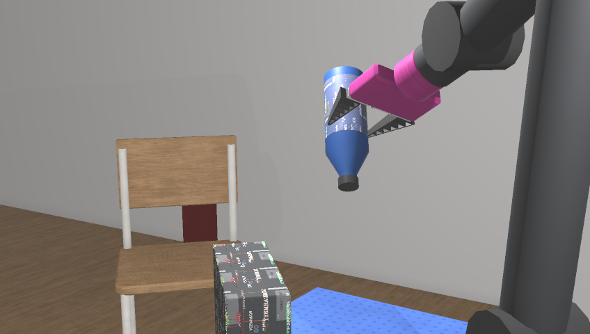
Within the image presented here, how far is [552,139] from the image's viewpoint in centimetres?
58.0

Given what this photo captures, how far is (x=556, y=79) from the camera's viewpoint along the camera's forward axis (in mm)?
568

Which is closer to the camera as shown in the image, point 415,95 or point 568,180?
point 568,180

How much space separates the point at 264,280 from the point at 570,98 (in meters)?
0.315

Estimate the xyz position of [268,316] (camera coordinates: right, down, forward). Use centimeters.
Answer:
(-2.3, 13.3, 60.0)

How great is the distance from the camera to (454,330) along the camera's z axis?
102.1cm

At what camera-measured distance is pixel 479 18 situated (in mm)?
731

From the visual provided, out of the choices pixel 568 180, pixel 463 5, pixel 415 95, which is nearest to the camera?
pixel 568 180

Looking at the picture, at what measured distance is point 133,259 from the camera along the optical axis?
2287mm

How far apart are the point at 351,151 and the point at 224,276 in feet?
1.262

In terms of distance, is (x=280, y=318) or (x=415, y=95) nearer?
(x=280, y=318)

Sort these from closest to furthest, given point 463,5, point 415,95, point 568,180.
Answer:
1. point 568,180
2. point 463,5
3. point 415,95

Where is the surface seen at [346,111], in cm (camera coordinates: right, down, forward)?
(7.4, -7.9, 96.7)

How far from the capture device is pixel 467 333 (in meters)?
0.683

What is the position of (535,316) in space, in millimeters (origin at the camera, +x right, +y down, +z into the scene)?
(222, 139, 624)

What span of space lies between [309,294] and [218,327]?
471 mm

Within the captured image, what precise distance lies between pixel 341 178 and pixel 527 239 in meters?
0.390

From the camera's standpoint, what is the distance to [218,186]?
2443mm

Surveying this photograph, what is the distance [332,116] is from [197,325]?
6.815 ft

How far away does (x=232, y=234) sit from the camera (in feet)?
8.118

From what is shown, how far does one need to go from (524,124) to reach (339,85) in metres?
0.449

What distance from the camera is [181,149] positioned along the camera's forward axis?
239.1cm
